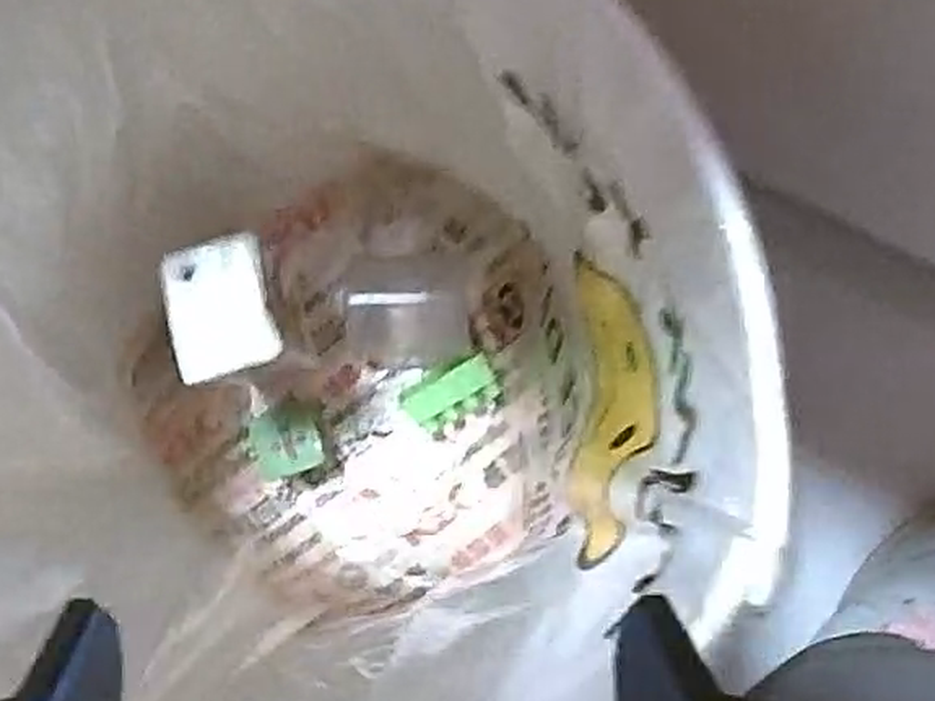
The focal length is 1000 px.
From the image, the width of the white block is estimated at 0.039 metres.
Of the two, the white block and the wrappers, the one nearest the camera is the white block.
